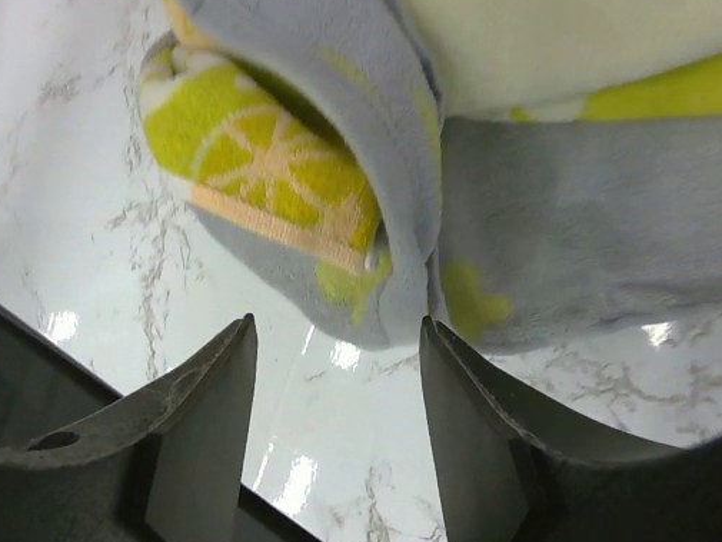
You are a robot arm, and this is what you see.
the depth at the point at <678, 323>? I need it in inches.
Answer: ~8.1 in
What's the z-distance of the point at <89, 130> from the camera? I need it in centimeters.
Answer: ~31.4 cm
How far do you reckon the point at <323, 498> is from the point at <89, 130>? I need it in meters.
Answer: ~0.241 m
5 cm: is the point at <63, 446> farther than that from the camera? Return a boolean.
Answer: True
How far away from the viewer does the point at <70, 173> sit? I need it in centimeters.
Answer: ~32.5 cm
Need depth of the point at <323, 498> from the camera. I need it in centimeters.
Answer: ~28.0 cm
